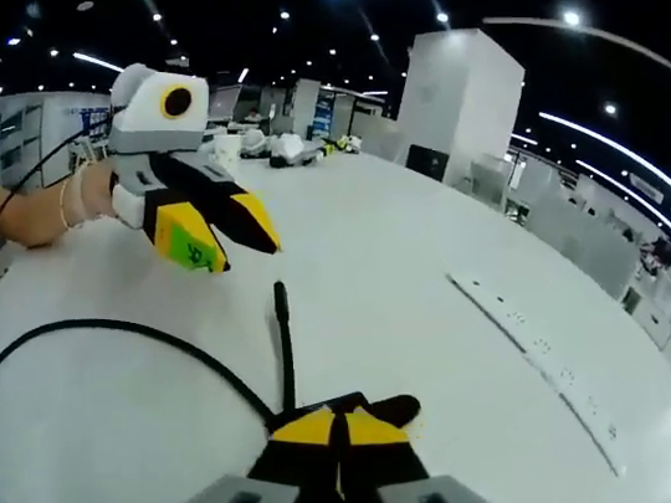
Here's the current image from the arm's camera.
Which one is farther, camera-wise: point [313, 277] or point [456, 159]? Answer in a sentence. I think point [456, 159].
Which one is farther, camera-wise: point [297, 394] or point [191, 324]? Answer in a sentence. I think point [191, 324].
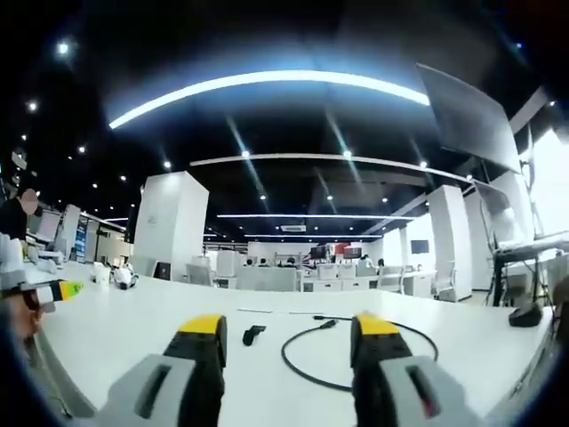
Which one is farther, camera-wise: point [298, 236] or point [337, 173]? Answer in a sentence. I think point [298, 236].
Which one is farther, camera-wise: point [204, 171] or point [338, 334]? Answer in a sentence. I think point [204, 171].
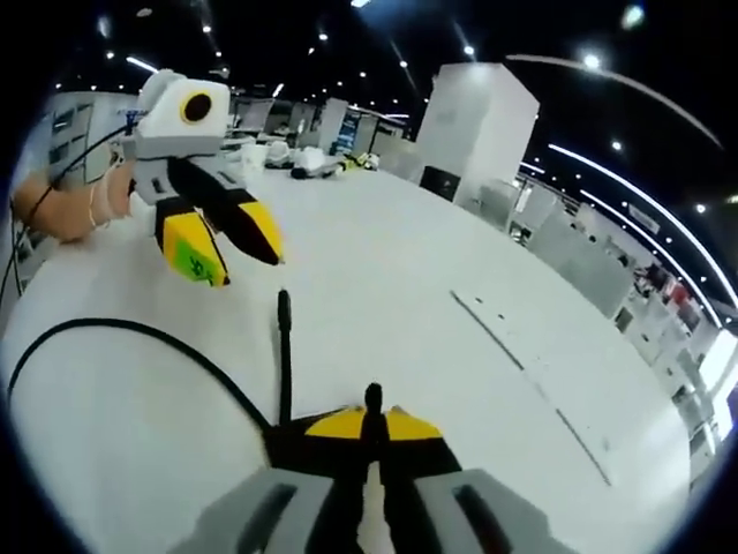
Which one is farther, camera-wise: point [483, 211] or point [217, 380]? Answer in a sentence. I think point [483, 211].
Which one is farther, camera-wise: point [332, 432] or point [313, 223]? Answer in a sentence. I think point [313, 223].
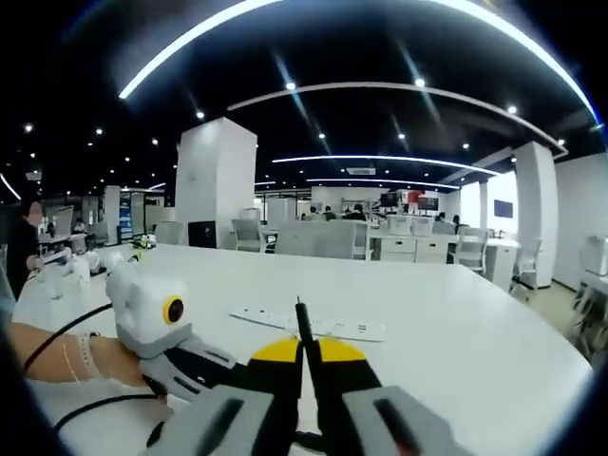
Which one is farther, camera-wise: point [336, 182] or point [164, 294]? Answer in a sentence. I think point [336, 182].
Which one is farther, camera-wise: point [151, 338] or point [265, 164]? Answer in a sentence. I think point [265, 164].
